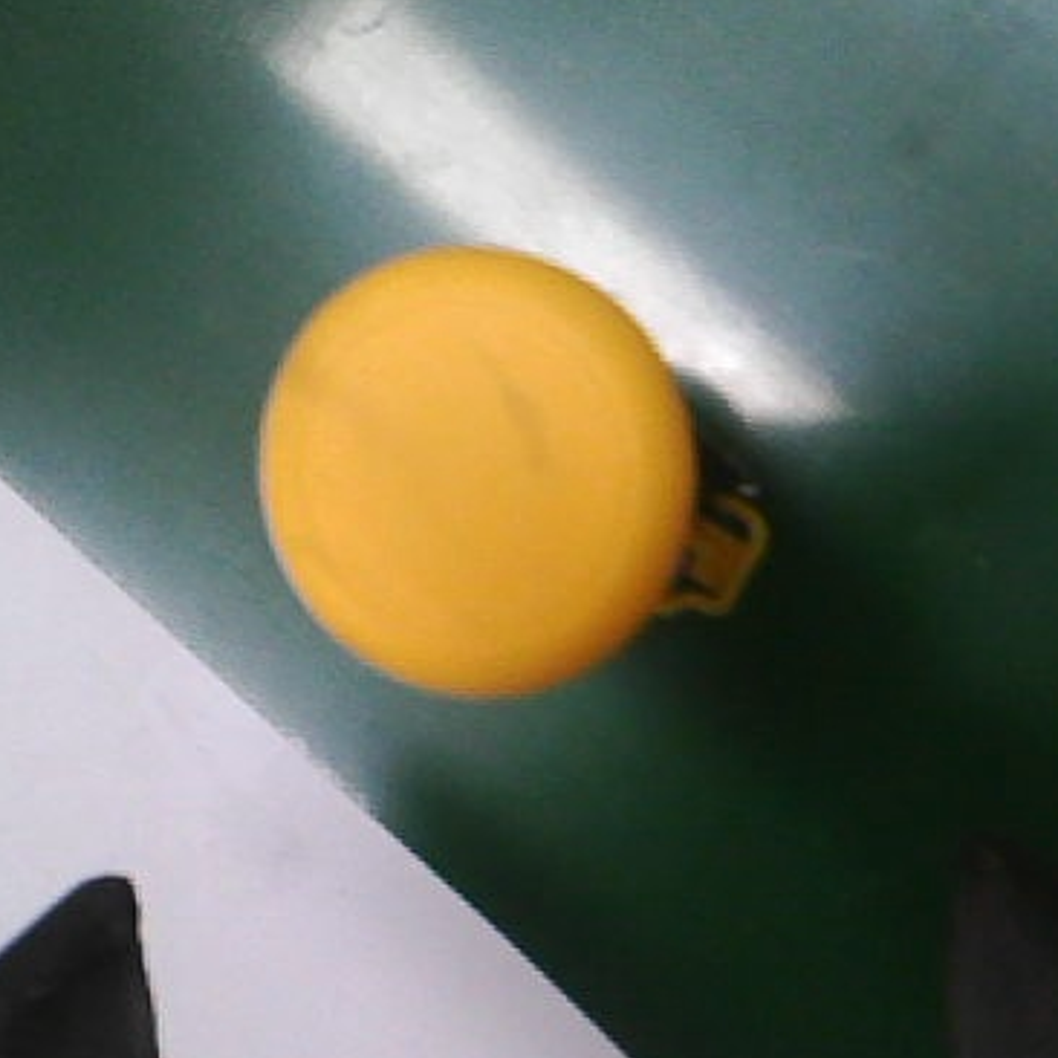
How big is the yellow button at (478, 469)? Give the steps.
True span ~ 3.1 cm
Opposite edges: (478, 250), (478, 695)
Span in pixels = 695 - 250 = 445 px
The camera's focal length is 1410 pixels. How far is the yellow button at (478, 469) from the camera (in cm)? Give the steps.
Depth = focal length * true span / span in pixels = 1410 * 3.1 / 445 = 9.8 cm
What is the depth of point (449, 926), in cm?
26.8
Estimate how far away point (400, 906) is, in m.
0.270
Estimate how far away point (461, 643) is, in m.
0.097
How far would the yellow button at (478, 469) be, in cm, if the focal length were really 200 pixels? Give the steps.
Depth = focal length * true span / span in pixels = 200 * 3.1 / 445 = 1.4 cm
